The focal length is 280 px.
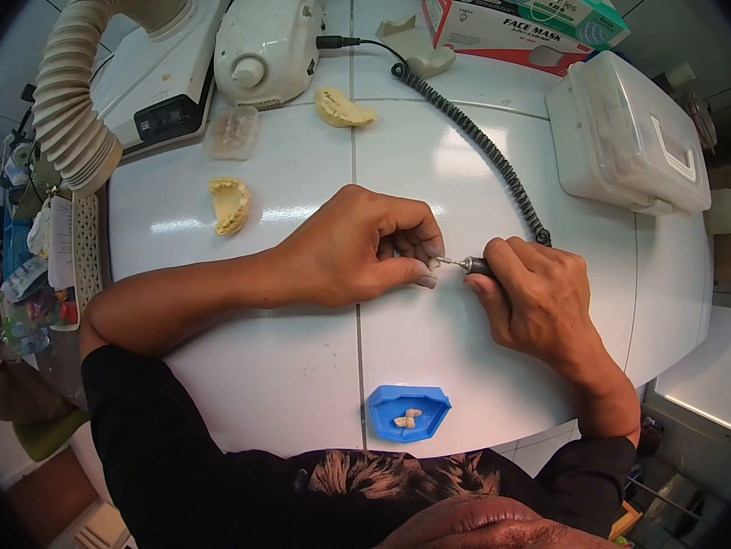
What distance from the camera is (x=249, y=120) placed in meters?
0.241

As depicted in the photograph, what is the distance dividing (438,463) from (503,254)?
0.237m

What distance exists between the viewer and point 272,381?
0.882 ft

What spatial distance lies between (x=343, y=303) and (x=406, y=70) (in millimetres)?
242

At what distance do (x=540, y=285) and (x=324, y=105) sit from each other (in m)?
0.248

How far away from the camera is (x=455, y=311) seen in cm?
25.9

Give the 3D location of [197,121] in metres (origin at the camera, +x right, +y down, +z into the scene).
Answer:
(-0.172, -0.153, 0.216)

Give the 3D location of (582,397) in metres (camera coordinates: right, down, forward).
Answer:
(0.253, 0.148, 0.233)

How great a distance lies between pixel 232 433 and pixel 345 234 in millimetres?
296

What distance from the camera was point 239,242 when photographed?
0.250 m

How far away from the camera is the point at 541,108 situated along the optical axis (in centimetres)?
24.8

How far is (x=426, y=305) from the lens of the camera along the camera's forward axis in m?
0.260

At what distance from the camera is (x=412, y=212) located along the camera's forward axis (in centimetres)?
19.7

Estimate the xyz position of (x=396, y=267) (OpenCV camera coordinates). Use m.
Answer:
(0.024, -0.005, 0.216)

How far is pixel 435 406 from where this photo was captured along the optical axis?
26.5 cm

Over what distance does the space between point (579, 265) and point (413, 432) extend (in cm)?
23.3

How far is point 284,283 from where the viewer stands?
0.635 ft
